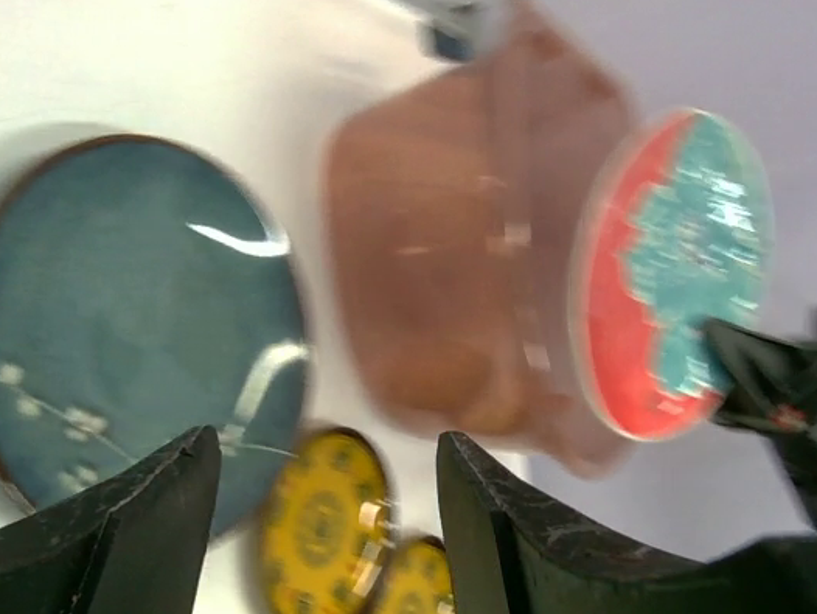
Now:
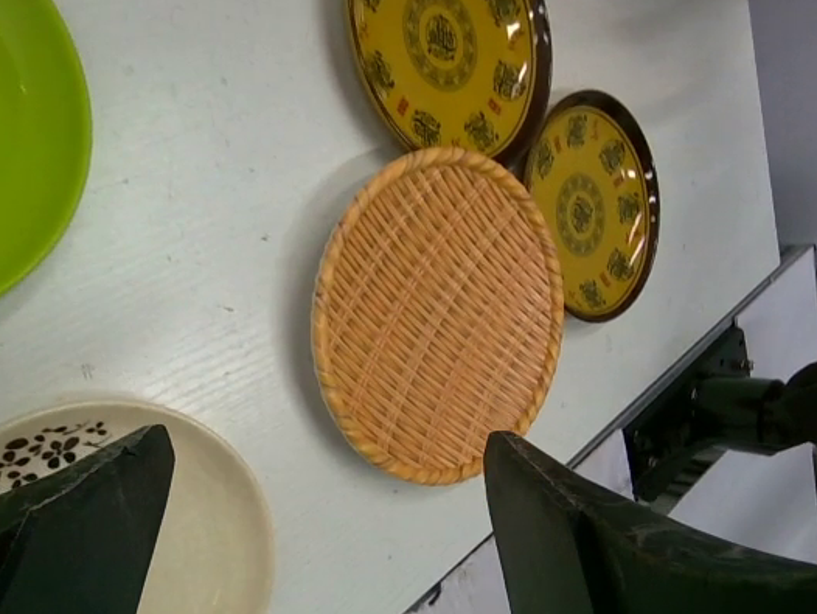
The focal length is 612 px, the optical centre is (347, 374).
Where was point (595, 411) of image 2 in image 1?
out of view
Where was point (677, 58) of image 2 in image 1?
hidden
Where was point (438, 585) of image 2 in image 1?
out of view
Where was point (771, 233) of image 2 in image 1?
hidden
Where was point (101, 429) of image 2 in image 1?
out of view
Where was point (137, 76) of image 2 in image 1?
out of view
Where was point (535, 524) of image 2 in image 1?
on the gripper
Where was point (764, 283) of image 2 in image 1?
hidden
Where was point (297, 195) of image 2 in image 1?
out of view
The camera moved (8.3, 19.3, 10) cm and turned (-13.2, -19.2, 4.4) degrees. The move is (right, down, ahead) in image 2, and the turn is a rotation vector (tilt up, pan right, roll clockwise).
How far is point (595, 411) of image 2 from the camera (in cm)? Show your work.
Match in image 1: out of view, so can't triangulate
Depth ≈ 44.7 cm
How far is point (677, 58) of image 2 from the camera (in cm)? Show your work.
Match in image 1: hidden, so can't triangulate
Depth ≈ 48.1 cm
